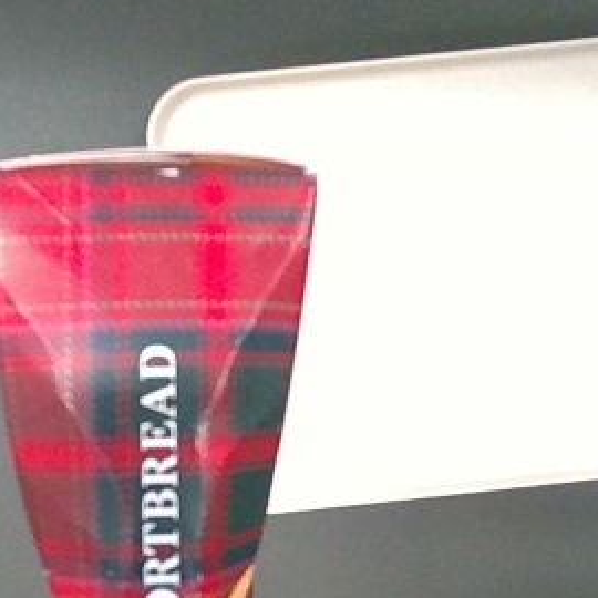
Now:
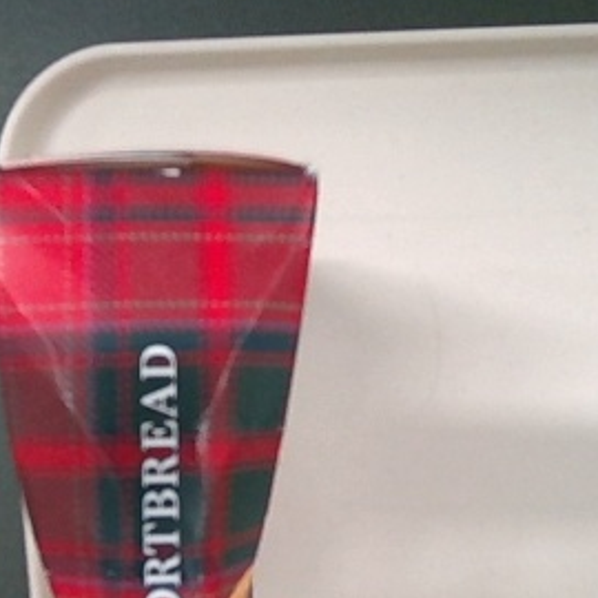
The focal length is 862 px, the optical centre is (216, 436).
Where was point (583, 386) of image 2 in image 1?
[428, 228]
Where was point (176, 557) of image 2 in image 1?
moved
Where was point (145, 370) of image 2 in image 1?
moved
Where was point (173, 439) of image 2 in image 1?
moved
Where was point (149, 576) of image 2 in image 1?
moved
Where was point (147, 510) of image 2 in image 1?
moved
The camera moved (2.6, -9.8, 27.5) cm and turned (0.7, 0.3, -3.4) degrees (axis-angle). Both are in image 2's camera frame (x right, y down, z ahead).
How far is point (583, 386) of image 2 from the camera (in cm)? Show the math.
Same point in image 1: (428, 228)
Lens distortion: small
Corrected for the turn = (428, 228) rotated by (-0.7, -0.3, 3.4) degrees = (434, 252)
Parallax in x = 434 - 583 = -149 px
Pixels from centre = 434 - 216 = 218 px
Depth = (focal length * move right - pixels from centre * move ahead) / parallax = (862 * 2.6 - 218 * 27.5) / (-149) = (2241.2 - 5995) / (-149) = -3753.8 / (-149) = 25.2 cm
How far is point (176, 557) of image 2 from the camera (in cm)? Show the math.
Same point in image 1: it moved, so can't triangulate
Depth by eye: about 10.5 cm
